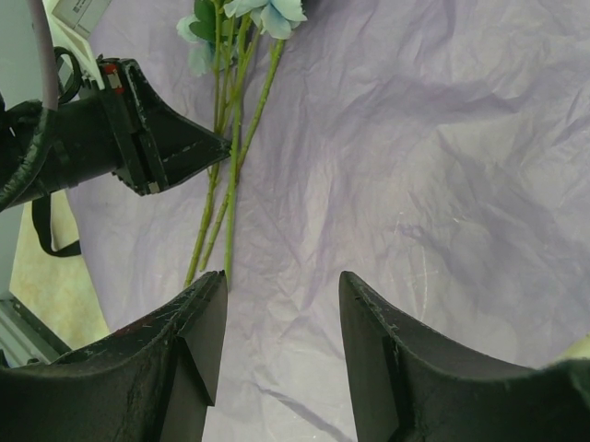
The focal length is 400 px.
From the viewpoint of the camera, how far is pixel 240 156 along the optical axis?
1.206ft

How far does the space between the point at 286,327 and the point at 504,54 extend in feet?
0.788

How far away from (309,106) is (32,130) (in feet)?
0.645

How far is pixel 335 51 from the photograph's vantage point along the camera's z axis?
1.013 feet

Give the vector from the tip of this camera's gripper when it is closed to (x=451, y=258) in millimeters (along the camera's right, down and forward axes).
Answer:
(99, 1, 91)

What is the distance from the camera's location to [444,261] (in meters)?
0.242

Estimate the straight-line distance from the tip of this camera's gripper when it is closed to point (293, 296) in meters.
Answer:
0.177

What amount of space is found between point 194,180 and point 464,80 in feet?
0.887

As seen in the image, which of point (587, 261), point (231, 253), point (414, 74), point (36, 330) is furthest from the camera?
point (36, 330)

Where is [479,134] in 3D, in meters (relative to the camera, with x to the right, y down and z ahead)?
(0.105, -0.049, 0.227)

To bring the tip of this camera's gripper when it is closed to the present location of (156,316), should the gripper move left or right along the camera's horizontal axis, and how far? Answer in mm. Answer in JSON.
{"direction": "left", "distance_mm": 29}

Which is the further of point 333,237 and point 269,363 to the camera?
point 269,363

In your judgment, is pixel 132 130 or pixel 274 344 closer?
pixel 132 130

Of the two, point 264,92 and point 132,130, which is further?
point 264,92

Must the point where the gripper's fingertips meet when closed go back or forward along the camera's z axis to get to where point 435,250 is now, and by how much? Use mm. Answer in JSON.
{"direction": "forward", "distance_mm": 96}

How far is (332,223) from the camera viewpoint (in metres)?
0.299

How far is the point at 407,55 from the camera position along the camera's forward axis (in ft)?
0.877

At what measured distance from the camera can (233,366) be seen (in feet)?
1.153

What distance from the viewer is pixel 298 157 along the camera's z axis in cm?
32.3

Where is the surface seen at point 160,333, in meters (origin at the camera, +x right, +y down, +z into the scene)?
(-0.029, 0.024, 0.085)

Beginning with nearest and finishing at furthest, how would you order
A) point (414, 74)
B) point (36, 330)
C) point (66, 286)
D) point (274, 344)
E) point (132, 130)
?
point (414, 74) < point (132, 130) < point (274, 344) < point (66, 286) < point (36, 330)

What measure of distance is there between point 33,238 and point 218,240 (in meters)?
0.427

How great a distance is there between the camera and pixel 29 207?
65.4cm

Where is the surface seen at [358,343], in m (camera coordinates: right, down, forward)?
(0.017, 0.033, 0.109)

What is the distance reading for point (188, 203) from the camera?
41.1 centimetres

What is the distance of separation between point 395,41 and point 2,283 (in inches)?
31.35

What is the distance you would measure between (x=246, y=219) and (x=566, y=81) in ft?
0.823
